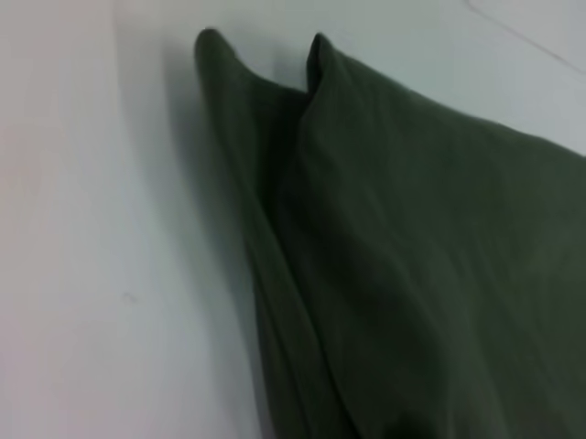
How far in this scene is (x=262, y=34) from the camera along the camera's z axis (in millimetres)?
259

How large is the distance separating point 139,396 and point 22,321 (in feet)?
0.134

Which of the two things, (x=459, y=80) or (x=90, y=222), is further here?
(x=459, y=80)

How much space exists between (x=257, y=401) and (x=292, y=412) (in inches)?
0.56

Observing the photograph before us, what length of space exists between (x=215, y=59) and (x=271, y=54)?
4.2 centimetres

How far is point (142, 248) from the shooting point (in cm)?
18.8

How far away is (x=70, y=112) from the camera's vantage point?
0.190 metres

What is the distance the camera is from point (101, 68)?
0.203 metres

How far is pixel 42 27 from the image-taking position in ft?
0.641

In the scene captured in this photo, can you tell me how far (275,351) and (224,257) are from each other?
0.128ft

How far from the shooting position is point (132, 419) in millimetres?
168

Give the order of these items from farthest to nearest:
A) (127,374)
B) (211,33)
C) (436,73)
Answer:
(436,73) > (211,33) > (127,374)

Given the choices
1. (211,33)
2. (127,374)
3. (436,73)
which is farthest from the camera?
(436,73)

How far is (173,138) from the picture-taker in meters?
0.211

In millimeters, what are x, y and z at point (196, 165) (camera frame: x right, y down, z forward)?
(-34, -22, 213)

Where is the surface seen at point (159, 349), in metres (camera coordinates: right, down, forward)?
(-0.041, 0.041, 0.180)

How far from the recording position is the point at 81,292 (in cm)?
17.2

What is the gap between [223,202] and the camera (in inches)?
8.47

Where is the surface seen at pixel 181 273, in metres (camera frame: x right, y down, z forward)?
(-0.036, 0.017, 0.194)

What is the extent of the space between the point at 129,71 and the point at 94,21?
0.072 ft

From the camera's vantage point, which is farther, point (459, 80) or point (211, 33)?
point (459, 80)

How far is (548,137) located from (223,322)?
29.4 centimetres

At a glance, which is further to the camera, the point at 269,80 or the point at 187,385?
the point at 269,80
